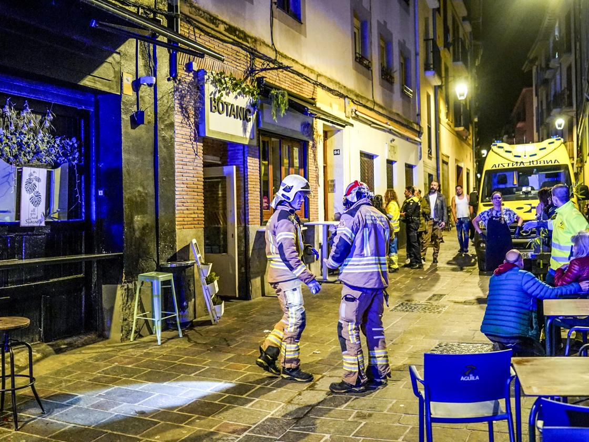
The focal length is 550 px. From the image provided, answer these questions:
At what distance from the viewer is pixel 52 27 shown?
6.32m

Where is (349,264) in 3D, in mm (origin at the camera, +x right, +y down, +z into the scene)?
(514, 402, 5106)

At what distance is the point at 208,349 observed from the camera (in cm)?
671

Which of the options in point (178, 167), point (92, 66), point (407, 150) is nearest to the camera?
point (92, 66)

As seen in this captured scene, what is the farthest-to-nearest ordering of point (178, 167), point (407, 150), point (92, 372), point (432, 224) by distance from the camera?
point (407, 150) → point (432, 224) → point (178, 167) → point (92, 372)

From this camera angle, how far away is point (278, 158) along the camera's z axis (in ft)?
37.5

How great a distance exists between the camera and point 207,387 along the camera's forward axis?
5.31 meters

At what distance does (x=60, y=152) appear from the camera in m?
6.98

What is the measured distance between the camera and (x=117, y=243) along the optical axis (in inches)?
288

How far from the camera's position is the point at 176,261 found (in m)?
8.08

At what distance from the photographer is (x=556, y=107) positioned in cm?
2980

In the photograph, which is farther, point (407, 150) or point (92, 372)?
point (407, 150)

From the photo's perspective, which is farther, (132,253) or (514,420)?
(132,253)

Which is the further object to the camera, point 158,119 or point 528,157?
point 528,157

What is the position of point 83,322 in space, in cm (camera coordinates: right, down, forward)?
(-278, 133, 723)

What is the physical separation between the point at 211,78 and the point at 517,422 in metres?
7.19

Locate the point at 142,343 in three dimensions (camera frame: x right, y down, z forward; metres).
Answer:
(-1.96, 1.58, 7.08)

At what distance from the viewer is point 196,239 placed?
857cm

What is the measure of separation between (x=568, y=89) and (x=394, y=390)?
25763 millimetres

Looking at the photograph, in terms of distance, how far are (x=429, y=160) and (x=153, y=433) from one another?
2086 centimetres

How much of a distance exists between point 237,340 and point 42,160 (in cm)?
331

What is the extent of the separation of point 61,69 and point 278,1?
6.41 metres

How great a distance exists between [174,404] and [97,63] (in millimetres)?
4447
